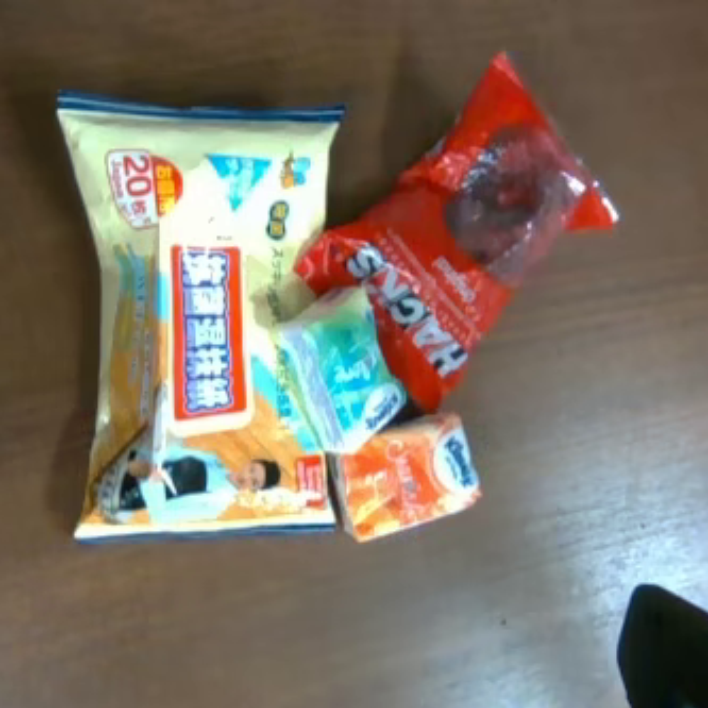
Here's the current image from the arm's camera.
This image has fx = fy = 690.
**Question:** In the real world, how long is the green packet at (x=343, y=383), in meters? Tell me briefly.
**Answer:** About 0.073 metres, I think.

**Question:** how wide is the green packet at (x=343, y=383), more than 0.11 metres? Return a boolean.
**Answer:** false

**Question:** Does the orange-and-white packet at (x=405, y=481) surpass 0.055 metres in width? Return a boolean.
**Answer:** true

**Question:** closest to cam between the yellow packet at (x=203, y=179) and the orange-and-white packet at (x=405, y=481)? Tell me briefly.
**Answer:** It looks like the yellow packet is nearer.

